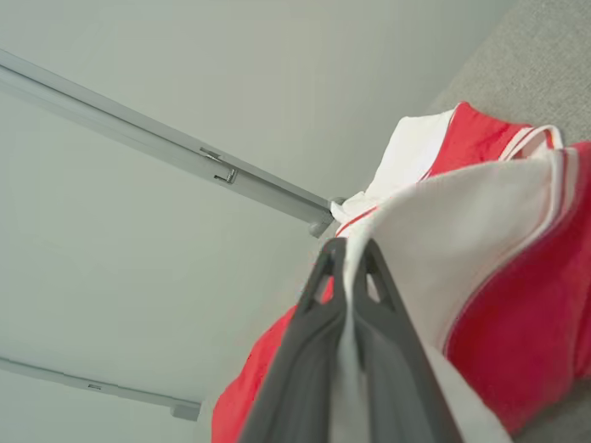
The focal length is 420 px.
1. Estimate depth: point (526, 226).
0.13 meters.
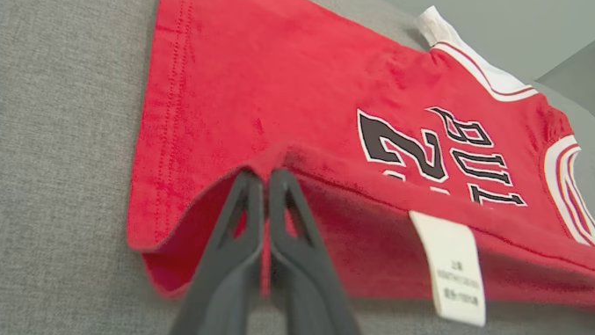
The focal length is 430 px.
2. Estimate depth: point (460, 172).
0.32 meters.
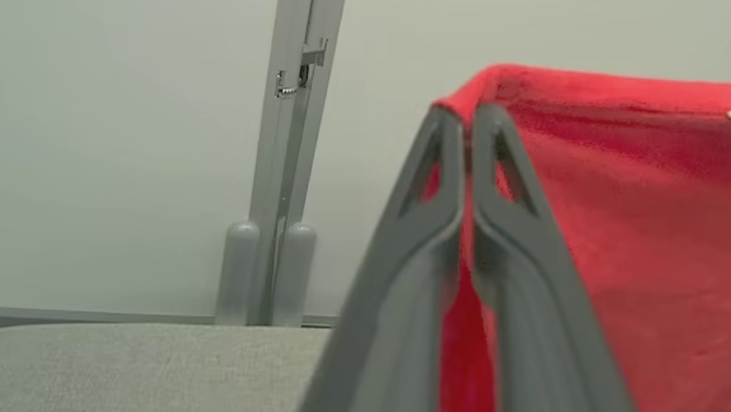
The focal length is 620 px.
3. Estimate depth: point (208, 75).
0.64 meters.
